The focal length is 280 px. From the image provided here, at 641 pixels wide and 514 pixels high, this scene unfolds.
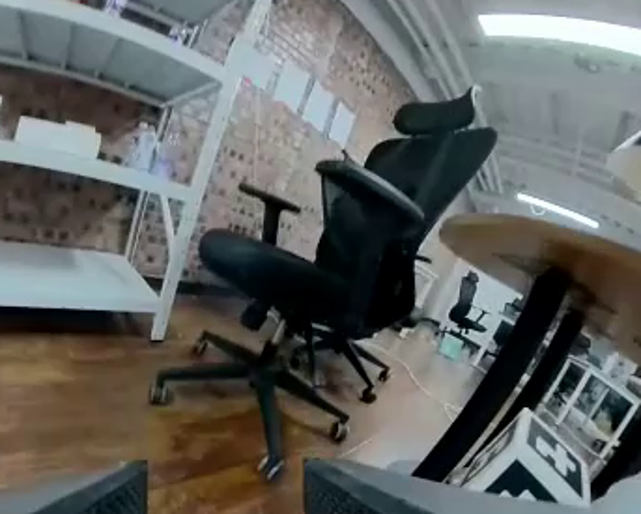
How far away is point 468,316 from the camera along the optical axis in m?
4.77

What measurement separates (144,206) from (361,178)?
4.105 ft

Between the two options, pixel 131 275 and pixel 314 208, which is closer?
pixel 131 275

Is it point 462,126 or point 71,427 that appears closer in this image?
point 71,427

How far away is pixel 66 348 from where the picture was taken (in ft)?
2.05

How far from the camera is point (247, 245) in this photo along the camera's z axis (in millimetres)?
565

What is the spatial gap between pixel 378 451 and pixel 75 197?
1.71 m

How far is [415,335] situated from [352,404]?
2799mm

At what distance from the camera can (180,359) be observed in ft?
2.92

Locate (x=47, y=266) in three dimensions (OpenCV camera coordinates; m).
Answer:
(-1.002, -0.026, 0.753)

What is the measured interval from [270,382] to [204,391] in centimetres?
22.8

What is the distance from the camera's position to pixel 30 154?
1.625ft

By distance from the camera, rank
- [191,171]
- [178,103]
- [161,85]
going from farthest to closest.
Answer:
[191,171] > [178,103] > [161,85]

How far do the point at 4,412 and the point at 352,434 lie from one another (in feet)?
3.56

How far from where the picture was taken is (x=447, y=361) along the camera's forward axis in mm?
3045

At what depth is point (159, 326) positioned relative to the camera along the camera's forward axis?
0.93m

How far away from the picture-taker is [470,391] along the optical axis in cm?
222.2

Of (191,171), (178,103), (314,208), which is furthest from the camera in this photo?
(314,208)

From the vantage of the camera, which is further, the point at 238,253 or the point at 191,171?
the point at 191,171

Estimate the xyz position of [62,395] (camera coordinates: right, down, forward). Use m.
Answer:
(-0.637, 0.326, 0.451)

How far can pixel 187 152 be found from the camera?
1.44m

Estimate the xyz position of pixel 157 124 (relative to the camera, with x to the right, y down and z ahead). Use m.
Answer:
(-0.757, -0.716, 1.258)

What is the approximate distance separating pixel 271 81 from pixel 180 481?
80.36 inches
